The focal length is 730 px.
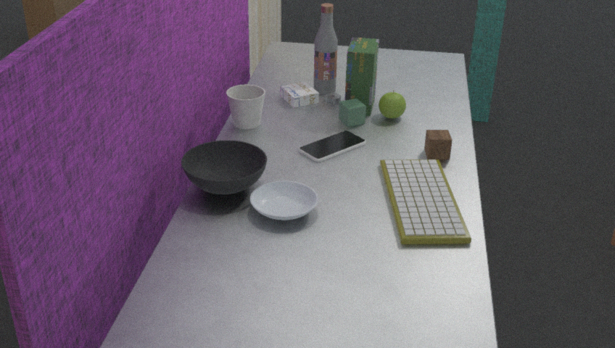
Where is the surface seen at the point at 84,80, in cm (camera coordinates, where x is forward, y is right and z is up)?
(112.9, -34.6, 14.6)

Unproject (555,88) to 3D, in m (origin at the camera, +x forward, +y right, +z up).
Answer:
(3.742, 1.273, 0.438)

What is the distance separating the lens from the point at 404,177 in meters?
1.515

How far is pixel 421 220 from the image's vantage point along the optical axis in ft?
4.526

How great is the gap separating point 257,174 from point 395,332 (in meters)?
0.463

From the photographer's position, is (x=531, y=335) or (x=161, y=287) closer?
(x=161, y=287)

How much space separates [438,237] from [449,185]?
197mm

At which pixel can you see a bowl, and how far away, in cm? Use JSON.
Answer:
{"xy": [224, 166], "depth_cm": 155.6}

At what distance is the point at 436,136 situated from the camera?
5.280 ft

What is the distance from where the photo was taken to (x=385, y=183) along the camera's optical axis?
151.5 cm

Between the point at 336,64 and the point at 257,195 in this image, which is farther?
the point at 336,64

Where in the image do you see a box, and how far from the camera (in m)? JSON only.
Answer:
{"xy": [299, 94], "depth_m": 1.848}

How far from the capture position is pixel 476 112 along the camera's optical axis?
3364 mm

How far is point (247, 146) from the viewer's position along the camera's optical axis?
5.088ft

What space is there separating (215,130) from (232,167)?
43.9cm

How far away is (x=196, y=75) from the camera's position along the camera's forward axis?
5.707ft

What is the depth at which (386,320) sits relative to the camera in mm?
1156

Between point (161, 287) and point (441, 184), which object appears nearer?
point (161, 287)

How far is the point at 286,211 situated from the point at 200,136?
0.493 metres
